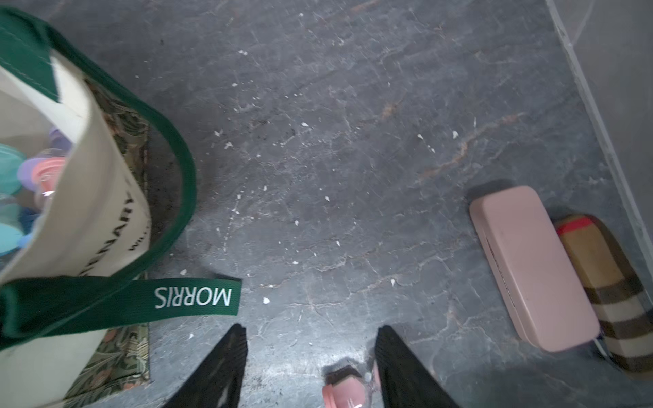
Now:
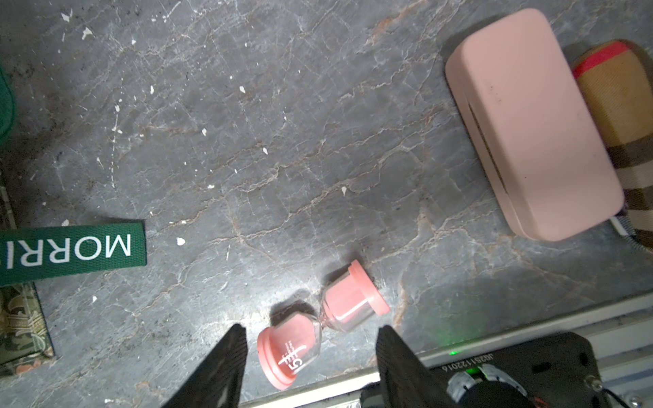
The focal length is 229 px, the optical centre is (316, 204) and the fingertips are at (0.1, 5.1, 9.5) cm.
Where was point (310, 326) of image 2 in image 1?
[362, 388]
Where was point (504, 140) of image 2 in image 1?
[511, 269]
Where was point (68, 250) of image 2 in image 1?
[194, 296]
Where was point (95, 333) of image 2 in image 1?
[185, 365]
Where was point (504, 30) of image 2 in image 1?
[511, 197]
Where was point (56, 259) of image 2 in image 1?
[187, 303]
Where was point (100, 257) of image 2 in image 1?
[209, 304]
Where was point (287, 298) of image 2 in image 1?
[341, 362]
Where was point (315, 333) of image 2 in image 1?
[366, 395]
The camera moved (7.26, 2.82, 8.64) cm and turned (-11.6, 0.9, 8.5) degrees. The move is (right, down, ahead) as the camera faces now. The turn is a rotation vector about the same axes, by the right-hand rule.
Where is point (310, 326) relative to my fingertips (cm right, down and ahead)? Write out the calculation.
Match in image 1: (362, 388)
Lens distortion: small
Without the rotation = (362, 388) rotated by (11.6, -0.9, -8.5) degrees = (373, 314)
Disparity in x = 373 - 310 = 63 px
Pixels from centre = 373 - 316 = 57 px
Depth = (focal length * move right - pixels from centre * move ahead) / disparity = (229 * 7.26 - 57 * 8.64) / 63 = (1662.54 - 492.48) / 63 = 1170.06 / 63 = 18.6 cm
Right of the camera ~ -0.5 cm
Down from the camera ~ 9.2 cm
From the fingertips = (right, down, depth) - fingertips = (-0.5, 9.2, 18.6) - (0.1, 5.1, 9.5) = (-0.6, 4.1, 9.1) cm
Between the fingers? no
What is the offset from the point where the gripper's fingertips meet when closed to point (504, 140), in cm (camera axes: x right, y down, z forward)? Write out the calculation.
Match in image 1: (511, 269)
Lens distortion: small, but non-square pixels can throw off triangulation
Estimated depth ~ 17.4 cm
Right of the camera ~ 14.4 cm
Down from the camera ~ -4.6 cm
From the fingertips = (right, down, depth) - fingertips = (14.4, -4.6, 17.4) - (0.1, 5.1, 9.5) = (14.3, -9.7, 7.9) cm
Between the fingers? no
